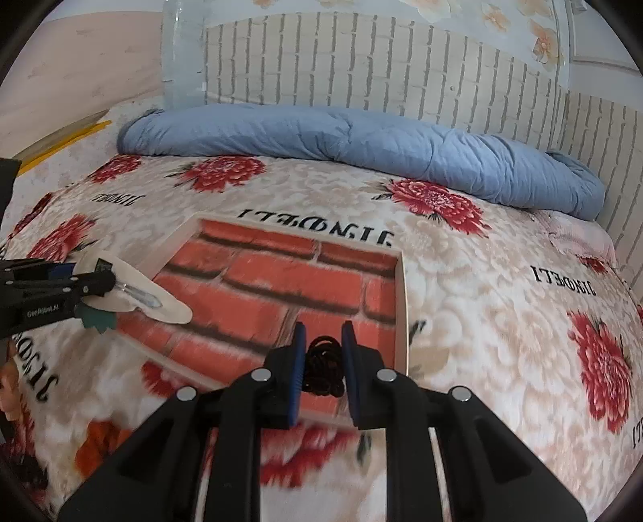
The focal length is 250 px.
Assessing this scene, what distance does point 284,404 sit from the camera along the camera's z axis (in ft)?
0.214

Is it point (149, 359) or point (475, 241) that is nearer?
point (149, 359)

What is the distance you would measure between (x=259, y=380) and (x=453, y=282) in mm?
335

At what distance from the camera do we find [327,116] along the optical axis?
2.245ft

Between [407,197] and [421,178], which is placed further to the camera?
[421,178]

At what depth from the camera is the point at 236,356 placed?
0.226 meters

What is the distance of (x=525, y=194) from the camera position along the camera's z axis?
546 mm

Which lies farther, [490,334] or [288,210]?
[288,210]

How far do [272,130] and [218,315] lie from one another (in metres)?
0.614

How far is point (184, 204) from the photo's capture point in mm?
456

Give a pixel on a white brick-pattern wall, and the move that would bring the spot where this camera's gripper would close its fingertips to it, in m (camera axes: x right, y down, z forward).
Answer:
[362, 64], offset (0.169, -0.883, 0.664)

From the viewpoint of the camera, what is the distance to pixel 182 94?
940 millimetres

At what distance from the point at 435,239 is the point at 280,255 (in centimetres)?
26.6

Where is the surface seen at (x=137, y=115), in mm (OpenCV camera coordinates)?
(-893, -716, 778)

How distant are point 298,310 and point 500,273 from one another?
0.349 meters

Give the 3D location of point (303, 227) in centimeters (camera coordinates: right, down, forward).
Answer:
(-3.1, -6.1, 41.1)

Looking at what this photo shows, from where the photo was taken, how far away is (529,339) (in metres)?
0.246

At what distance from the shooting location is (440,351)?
24.8cm
